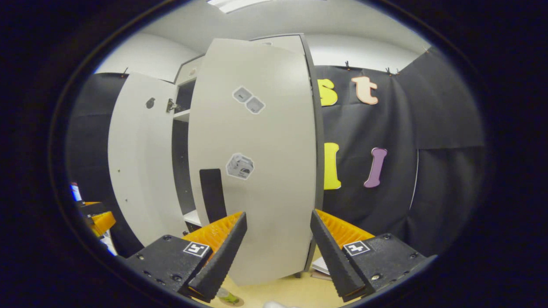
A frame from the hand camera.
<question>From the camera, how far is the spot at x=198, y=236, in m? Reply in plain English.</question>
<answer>Estimated at 0.083 m.</answer>
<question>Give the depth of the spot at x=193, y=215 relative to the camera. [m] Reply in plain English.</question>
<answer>Maybe 0.466 m.</answer>
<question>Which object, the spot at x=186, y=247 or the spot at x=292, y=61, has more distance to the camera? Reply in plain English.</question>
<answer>The spot at x=292, y=61 lies farther out.</answer>
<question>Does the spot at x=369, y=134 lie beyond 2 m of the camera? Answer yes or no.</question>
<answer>no</answer>
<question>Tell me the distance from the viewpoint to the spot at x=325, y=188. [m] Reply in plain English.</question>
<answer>0.792 m, roughly.</answer>
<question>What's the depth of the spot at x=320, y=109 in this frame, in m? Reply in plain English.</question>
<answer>Looks like 0.287 m.</answer>
